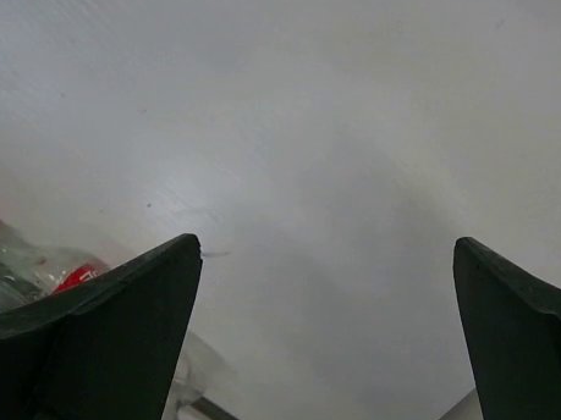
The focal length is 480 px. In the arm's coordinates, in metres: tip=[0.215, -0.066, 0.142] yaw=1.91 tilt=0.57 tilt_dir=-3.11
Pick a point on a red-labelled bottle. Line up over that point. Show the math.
Red-labelled bottle: pixel (3, 272)
Where the gripper would land: (289, 143)
Error right in the picture: about -0.160 m
Error up in the picture: about -0.061 m
Picture right, in the arm's axes = (cos(yaw), sin(yaw)) = (cos(1.91), sin(1.91)) = (-0.333, 0.943)
Picture up, in the arm's axes = (-sin(yaw), cos(yaw)) = (-0.943, -0.333)
Move = error right * picture right + error up * picture up = -0.160 * (-0.333, 0.943) + (-0.061) * (-0.943, -0.333) = (0.111, -0.131) m
Goal = tip + move = (0.215, -0.066) + (0.111, -0.131) = (0.326, -0.197) m
Distance to move = sqrt(0.111^2 + (-0.131)^2) = 0.172 m
Lined up before the move (within 0.02 m)? 0.172 >= 0.02, so no
